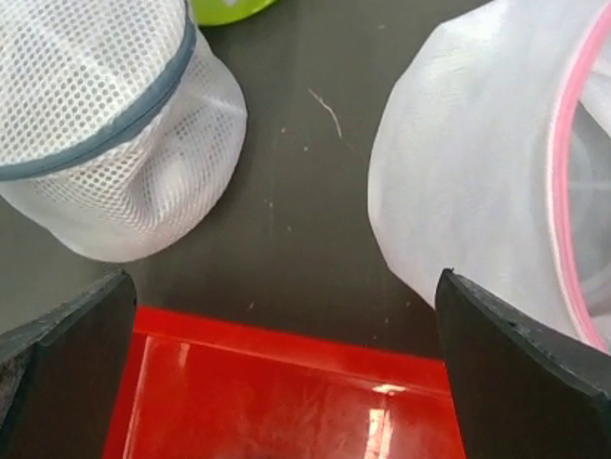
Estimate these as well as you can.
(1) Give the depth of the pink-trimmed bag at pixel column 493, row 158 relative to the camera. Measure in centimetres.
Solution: 24.6 centimeters
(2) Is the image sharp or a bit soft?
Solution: The image is a bit soft, with little fine detail.
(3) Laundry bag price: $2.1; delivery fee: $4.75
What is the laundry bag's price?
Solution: $2.1
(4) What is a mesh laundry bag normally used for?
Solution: It holds and protects delicate clothes in the washing machine.
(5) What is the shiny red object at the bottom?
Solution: A red plastic tray or bin
